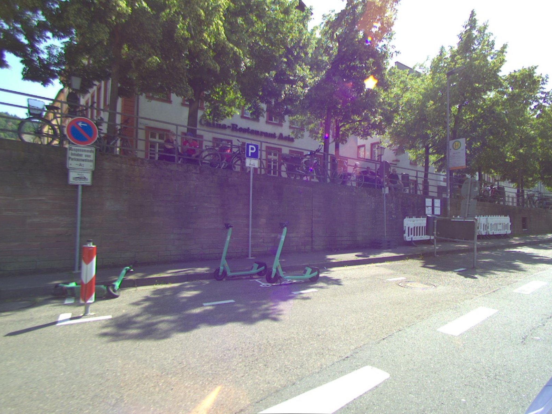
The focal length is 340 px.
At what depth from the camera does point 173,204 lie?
343 inches

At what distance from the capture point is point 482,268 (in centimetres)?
846

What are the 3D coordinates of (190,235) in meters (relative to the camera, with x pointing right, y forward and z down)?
(-2.18, 8.92, 0.71)

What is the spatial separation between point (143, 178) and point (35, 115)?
8.27 feet

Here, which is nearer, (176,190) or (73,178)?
(73,178)

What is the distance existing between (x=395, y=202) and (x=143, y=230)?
29.8ft

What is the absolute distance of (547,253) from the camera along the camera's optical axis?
11674 millimetres

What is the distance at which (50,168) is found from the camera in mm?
7457

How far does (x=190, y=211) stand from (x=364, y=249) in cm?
576

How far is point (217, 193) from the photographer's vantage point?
933 centimetres

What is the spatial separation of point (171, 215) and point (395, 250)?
715 cm

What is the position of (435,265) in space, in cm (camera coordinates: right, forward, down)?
(425, 897, 149)

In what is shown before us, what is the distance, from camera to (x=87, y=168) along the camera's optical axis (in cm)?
766

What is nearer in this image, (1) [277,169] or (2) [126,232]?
(2) [126,232]

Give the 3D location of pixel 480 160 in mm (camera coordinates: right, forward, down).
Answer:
(11188, 18182, -2461)

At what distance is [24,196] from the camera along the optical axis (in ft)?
23.6

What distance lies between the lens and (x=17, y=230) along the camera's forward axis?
7.14 metres

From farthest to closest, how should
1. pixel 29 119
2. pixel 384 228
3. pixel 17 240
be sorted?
1. pixel 384 228
2. pixel 29 119
3. pixel 17 240

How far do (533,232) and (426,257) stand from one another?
43.1ft

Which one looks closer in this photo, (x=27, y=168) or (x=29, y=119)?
(x=27, y=168)

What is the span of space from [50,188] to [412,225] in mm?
11385

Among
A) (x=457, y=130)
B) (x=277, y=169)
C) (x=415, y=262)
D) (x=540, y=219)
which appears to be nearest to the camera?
(x=415, y=262)

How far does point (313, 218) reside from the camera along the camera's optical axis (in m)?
11.0
